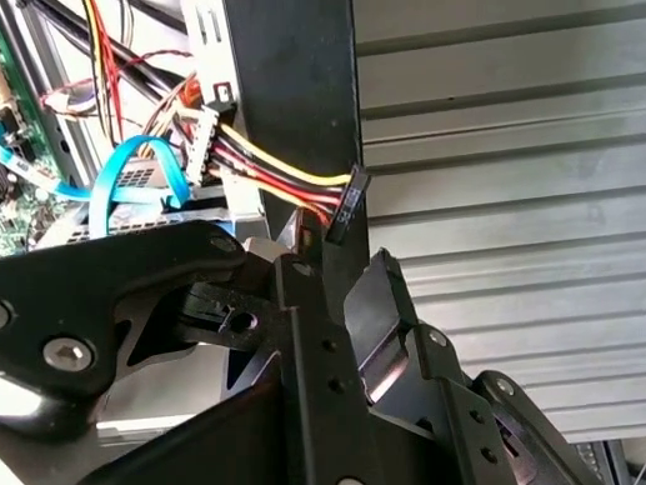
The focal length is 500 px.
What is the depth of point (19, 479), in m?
0.061
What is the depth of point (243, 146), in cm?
14.8
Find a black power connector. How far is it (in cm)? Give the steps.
Position in the image: (346, 203)
Endpoints: (333, 243), (364, 171)
Size in the image = sqrt((364 - 333)**2 + (243 - 171)**2) = 78 px
Actual size ~ 2.3 cm
Depth = focal length * actual size / size in the image = 500 * 2.3 / 78 = 14.7 cm
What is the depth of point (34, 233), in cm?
34.9
